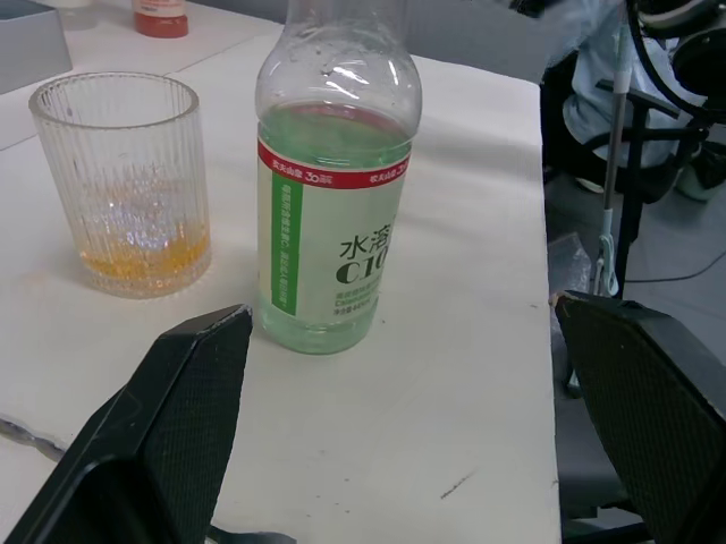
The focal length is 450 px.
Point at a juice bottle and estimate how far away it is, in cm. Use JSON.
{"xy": [338, 85], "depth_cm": 15.3}
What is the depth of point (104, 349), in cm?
20.3
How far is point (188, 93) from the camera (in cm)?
21.1
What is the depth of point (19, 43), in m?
0.377
